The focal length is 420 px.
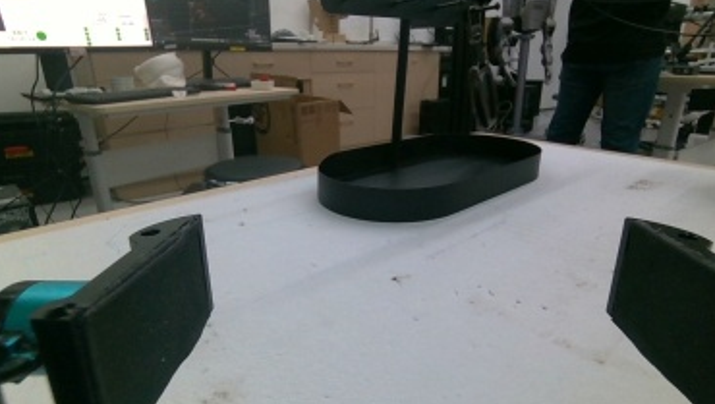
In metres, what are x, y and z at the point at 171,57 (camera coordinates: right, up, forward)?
(-0.741, 0.576, 1.690)

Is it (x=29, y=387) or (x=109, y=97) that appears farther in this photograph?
(x=109, y=97)

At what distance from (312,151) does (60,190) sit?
1323mm

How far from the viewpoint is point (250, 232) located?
0.342 metres

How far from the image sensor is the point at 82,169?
7.392ft

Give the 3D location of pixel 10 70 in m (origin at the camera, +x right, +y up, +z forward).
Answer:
(-1.893, 0.717, 2.336)

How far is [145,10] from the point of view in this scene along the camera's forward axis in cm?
156.6

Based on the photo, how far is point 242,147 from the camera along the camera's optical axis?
103.52 inches

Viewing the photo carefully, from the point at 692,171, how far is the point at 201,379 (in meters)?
0.596

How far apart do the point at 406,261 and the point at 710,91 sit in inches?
15.79

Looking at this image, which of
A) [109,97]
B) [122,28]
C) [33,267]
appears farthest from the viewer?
[122,28]

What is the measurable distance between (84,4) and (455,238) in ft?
5.331

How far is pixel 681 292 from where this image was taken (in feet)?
0.235

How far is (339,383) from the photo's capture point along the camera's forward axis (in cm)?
18.3

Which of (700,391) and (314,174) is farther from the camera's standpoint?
(314,174)

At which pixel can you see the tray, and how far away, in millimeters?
(422,198), 354 millimeters

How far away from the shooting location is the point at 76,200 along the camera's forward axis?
2.203m

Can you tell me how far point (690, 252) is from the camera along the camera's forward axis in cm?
7.1

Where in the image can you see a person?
(613,57)
